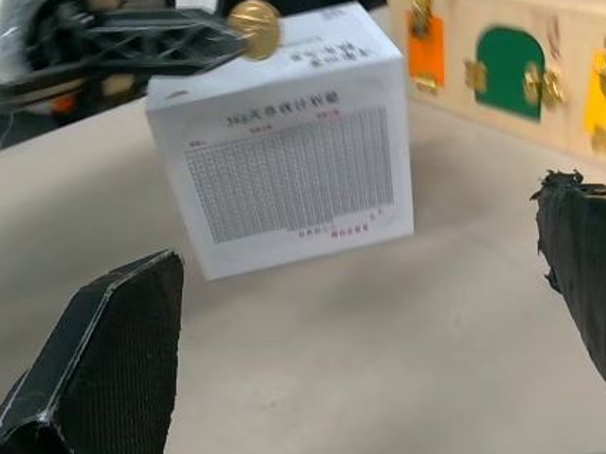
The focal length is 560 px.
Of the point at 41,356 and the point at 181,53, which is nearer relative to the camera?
the point at 41,356

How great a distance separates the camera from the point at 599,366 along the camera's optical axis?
8.4 centimetres

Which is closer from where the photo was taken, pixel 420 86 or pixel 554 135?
pixel 554 135

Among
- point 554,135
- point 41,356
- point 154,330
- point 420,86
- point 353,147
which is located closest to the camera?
point 41,356

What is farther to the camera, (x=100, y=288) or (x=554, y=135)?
(x=554, y=135)

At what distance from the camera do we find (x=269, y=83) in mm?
342

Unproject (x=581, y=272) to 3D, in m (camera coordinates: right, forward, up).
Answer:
(0.043, 0.088, -0.007)

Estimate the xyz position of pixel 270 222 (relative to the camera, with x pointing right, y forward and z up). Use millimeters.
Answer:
(-22, 394, 3)

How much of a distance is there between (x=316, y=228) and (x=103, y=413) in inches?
13.08

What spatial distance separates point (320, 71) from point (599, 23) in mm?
211

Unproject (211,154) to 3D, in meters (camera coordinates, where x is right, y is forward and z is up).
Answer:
(-0.060, 0.365, 0.048)

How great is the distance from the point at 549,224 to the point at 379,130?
27.0cm

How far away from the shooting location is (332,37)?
38.5 cm

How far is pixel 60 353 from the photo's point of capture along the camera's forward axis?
0.225 feet

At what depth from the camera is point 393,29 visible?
1.812ft

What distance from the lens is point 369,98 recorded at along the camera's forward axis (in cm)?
35.1

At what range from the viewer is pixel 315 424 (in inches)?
12.60

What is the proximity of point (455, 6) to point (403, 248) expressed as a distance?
0.217 m

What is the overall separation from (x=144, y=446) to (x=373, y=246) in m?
0.376

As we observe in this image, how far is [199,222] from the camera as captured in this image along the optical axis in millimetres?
391

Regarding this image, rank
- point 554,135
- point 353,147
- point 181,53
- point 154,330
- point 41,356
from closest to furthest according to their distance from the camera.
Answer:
point 41,356 → point 154,330 → point 181,53 → point 353,147 → point 554,135

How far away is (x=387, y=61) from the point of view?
342 millimetres

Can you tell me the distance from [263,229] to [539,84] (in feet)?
0.836
